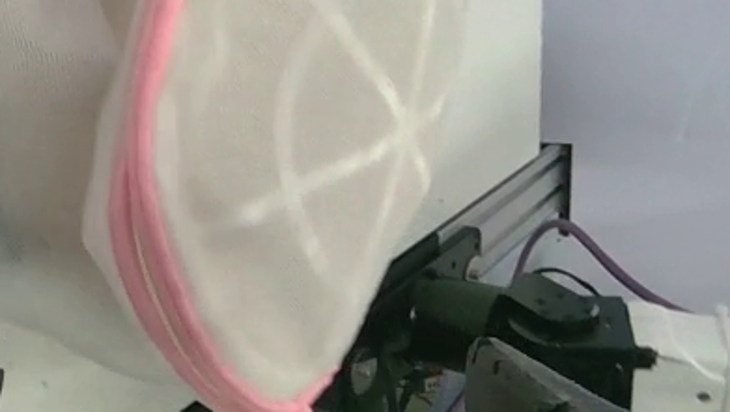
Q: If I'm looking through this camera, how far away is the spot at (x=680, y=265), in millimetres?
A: About 784 millimetres.
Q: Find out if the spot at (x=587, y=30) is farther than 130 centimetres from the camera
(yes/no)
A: no
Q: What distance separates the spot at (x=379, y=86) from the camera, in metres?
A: I'd say 0.204 metres.
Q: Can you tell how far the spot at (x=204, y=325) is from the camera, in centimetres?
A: Approximately 17.8 centimetres.
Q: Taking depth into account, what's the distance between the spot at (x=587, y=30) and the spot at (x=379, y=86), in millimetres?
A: That's roughly 597 millimetres.
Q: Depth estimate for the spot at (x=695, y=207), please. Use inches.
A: I'd say 30.0 inches.
